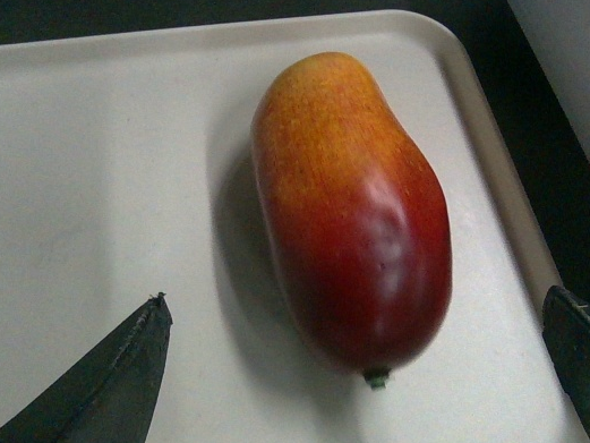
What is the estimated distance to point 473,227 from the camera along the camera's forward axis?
0.181 metres

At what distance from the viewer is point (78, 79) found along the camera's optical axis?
0.688ft

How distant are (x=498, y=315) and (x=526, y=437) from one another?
1.62 inches

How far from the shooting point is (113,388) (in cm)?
7.9

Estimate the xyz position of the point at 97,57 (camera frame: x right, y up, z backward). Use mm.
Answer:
(-90, 76, -211)

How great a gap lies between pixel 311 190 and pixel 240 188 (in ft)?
0.210

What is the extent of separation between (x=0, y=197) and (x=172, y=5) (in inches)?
4.90

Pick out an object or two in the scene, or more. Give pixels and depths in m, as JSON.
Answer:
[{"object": "beige tray", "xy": [76, 180], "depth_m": 0.190}, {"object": "dark red mango", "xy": [350, 212], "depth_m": 0.124}]

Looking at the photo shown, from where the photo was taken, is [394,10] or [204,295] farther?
[394,10]

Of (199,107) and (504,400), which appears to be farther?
(199,107)

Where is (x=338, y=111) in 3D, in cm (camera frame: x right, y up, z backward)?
(1.3, 3.4, -14.1)

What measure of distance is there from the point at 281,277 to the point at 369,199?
34 millimetres

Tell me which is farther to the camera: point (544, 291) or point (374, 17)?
point (374, 17)

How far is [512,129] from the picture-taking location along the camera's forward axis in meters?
0.204

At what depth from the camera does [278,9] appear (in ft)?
0.762

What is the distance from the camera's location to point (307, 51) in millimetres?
214

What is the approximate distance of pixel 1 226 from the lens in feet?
0.599

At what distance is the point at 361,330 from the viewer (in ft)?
0.398
